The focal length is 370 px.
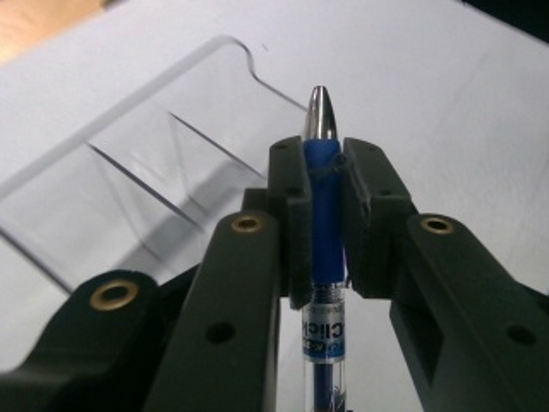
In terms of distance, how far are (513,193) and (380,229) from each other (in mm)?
259

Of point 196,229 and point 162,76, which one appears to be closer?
point 196,229

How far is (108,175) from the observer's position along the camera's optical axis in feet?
0.841

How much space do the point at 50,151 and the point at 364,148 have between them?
0.238 m

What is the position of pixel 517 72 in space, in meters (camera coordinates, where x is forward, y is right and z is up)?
(0.357, 0.244, 0.134)

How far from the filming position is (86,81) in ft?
0.972

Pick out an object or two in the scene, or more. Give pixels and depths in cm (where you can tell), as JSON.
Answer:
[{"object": "blue pen", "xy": [323, 198], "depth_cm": 10.0}, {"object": "clear divided tray", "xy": [139, 172]}]

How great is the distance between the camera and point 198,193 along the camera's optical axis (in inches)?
10.06

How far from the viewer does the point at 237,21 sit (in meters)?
0.352

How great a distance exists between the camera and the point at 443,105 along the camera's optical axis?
0.322 m

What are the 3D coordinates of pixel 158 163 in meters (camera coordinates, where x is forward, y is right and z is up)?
(0.264, -0.080, 0.029)

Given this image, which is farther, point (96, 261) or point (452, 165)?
point (452, 165)

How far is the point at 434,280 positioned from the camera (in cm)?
6.3

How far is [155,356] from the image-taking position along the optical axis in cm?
6.5

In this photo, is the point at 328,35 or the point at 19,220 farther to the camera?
the point at 328,35

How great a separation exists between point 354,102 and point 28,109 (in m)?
0.248

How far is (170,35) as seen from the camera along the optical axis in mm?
332

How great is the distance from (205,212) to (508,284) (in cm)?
20.7
